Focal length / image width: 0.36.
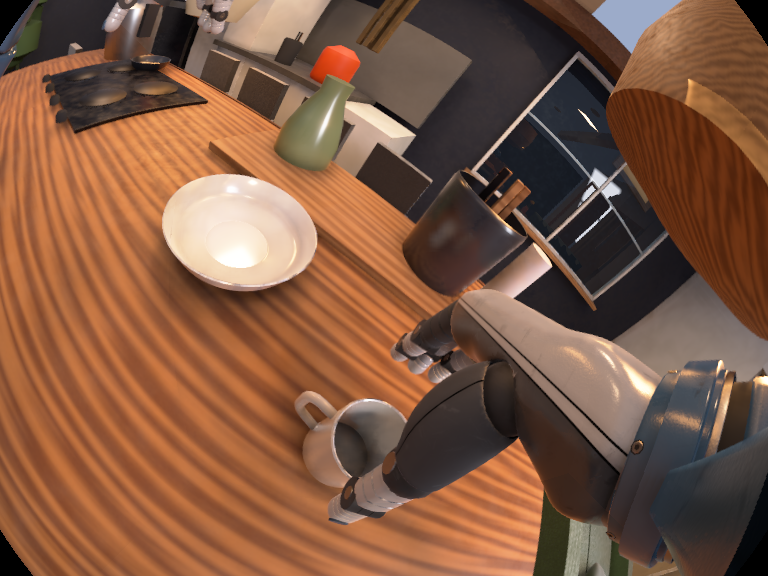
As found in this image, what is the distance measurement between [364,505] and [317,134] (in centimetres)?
64.3

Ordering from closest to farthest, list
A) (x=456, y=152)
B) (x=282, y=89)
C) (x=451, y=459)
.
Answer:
1. (x=451, y=459)
2. (x=282, y=89)
3. (x=456, y=152)

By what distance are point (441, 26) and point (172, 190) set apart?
2520mm

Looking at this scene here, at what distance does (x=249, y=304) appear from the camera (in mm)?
341

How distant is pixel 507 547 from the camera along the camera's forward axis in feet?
0.923

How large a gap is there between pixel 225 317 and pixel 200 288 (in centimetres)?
5.6

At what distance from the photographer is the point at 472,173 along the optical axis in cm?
214.6

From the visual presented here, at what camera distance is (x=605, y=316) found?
2398 mm

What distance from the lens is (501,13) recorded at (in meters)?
1.293

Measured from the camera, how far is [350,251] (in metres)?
0.500

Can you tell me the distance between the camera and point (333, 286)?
451 mm

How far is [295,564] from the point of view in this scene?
0.168 metres

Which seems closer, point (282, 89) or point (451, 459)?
point (451, 459)

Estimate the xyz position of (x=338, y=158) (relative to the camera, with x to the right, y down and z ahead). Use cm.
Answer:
(-29.9, -85.0, 164.2)

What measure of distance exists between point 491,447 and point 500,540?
0.441m

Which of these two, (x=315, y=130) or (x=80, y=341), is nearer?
(x=80, y=341)

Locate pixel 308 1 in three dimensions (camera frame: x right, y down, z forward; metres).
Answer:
(-0.601, -2.279, 1.250)

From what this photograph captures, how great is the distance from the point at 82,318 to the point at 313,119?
567mm

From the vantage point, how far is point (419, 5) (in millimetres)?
1454

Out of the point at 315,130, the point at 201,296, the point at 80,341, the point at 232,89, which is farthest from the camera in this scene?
the point at 232,89

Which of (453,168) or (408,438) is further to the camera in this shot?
(453,168)

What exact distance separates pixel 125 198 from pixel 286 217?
0.303 metres

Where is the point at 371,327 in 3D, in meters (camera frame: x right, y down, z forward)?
(-0.020, 0.064, 0.442)
